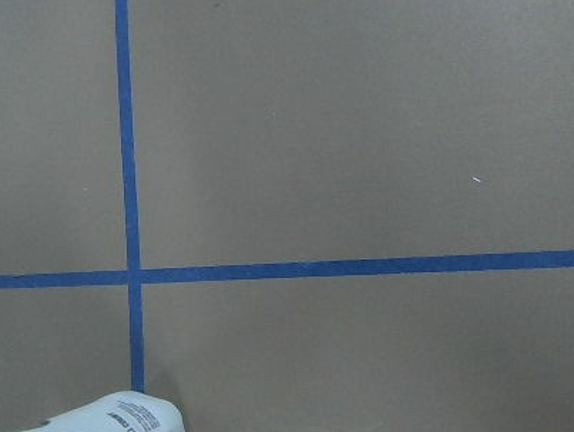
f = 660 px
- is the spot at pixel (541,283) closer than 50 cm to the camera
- yes
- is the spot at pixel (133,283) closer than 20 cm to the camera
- no
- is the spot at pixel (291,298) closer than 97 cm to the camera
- yes
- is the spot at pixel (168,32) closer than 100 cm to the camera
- yes
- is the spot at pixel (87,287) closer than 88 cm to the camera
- yes
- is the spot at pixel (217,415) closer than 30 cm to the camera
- no
